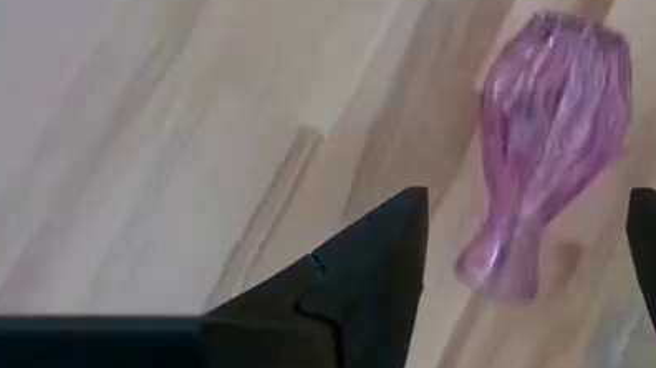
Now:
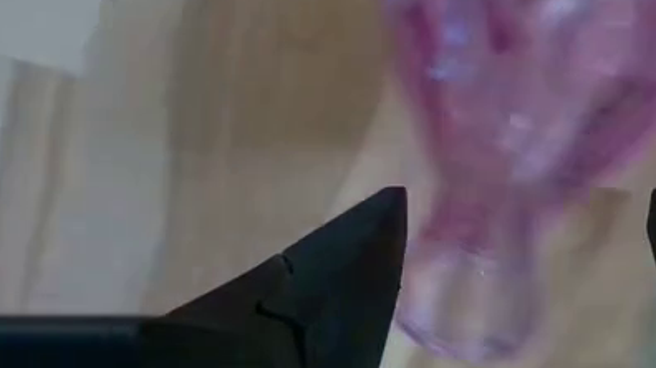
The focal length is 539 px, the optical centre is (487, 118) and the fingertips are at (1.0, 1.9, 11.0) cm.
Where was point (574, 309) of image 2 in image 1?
[550, 321]
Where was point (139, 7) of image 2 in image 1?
[361, 110]
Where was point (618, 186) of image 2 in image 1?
[579, 243]
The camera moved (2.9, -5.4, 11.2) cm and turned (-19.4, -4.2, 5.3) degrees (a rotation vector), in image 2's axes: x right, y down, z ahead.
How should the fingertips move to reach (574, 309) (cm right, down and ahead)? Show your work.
Same point in image 1: (550, 321)
Lens distortion: small
Corrected for the turn = (550, 321) rotated by (19.4, 4.2, -5.3) degrees = (595, 123)
Parallax in y = 123 − 309 = -186 px
Pixels from centre = 123 − 118 = 5 px
Depth = (focal length × move down − pixels from centre × move ahead) / parallax = (539 × (-5.4) − 5 × 11.2) / (-186) = (-2910.6 − 56) / (-186) = -2966.6 / (-186) = 15.9 cm
Right of the camera = (x − centre x) × depth / focal length = (574 − 487) × 15.9 / 539 = 2.6 cm
Down from the camera = (y − centre y) × depth / focal length = (309 − 118) × 15.9 / 539 = 5.6 cm
From the fingertips = (right, down, depth) − fingertips = (2.6, 5.6, 15.9) − (1.0, 1.9, 11.0) = (1.6, 3.7, 4.9) cm
Would closing now pinch that exact spot? no
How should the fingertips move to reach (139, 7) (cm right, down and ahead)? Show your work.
Same point in image 1: (361, 110)
Lens distortion: small
Corrected for the turn = (361, 110) rotated by (19.4, 4.2, -5.3) degrees = (387, -68)
Parallax in x = 387 − 139 = 248 px
Pixels from centre = 387 − 487 = -100 px
Depth = (focal length × move right − pixels from centre × move ahead) / parallax = (539 × 2.9 − (-100) × 11.2) / 248 = (1563.1 − (-1120)) / 248 = 2683.1 / 248 = 10.8 cm
Right of the camera = (x − centre x) × depth / focal length = (139 − 487) × 10.8 / 539 = -7.0 cm
Down from the camera = (y − centre y) × depth / focal length = (7 − 118) × 10.8 / 539 = -2.2 cm
From the fingertips = (right, down, depth) − fingertips = (-7.0, -2.2, 10.8) − (1.0, 1.9, 11.0) = (-8.0, -4.1, -0.2) cm
Would closing now pinch that exact spot? no
